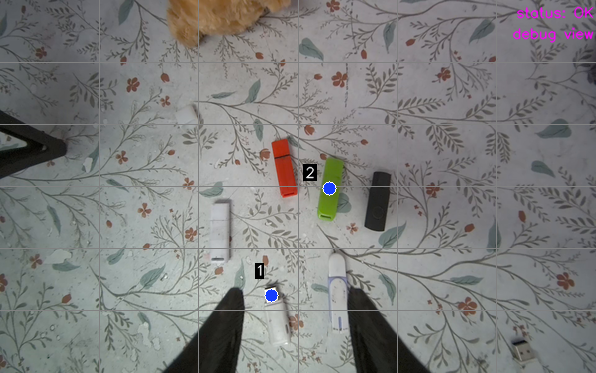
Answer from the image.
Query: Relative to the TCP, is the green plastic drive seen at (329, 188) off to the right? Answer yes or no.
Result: yes
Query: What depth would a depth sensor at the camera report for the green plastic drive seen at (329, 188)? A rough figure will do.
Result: 0.21 m
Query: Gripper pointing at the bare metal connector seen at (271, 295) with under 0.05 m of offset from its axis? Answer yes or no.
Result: no
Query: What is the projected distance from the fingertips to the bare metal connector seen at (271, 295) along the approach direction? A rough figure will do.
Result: 0.07 m
